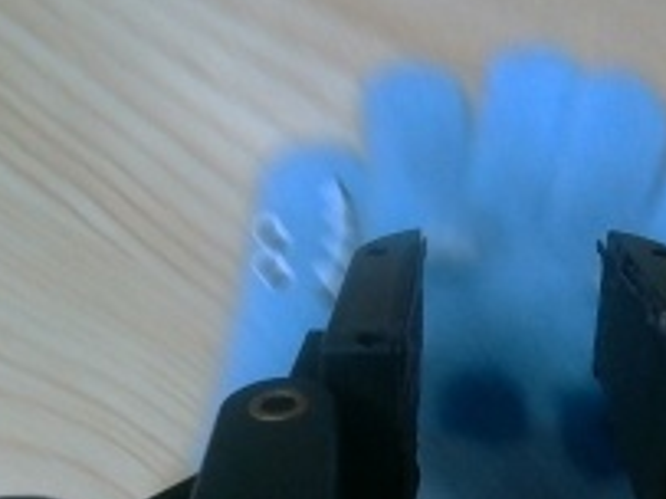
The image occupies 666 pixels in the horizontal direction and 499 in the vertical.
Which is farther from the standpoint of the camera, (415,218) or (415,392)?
(415,218)

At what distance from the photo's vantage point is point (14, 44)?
166mm

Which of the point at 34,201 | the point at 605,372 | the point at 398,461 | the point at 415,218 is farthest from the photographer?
the point at 34,201

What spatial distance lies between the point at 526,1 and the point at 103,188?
96 mm

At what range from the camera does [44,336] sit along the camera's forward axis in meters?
0.133

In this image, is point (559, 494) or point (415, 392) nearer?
point (415, 392)

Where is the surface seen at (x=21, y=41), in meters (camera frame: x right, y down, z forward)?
(-0.066, -0.045, 0.166)

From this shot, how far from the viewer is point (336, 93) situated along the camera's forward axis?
14.8 cm

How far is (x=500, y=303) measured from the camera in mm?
113

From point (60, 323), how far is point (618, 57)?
119 mm

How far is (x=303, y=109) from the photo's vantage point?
14.7 centimetres

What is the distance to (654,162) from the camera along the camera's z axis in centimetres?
12.1

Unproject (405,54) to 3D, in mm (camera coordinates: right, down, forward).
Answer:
(16, -41, 150)

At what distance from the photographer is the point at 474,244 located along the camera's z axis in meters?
0.117

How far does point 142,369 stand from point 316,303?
3.3 centimetres

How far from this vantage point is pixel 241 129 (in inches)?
5.78

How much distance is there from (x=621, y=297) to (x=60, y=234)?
0.342 ft

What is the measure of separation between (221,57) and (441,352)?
0.082 meters

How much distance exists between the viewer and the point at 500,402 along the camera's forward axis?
110mm

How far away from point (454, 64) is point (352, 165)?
35 mm

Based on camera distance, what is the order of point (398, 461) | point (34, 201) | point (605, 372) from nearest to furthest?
point (398, 461)
point (605, 372)
point (34, 201)

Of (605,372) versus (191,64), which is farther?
(191,64)

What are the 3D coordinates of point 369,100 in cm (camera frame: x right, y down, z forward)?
(0.7, -2.9, 13.7)
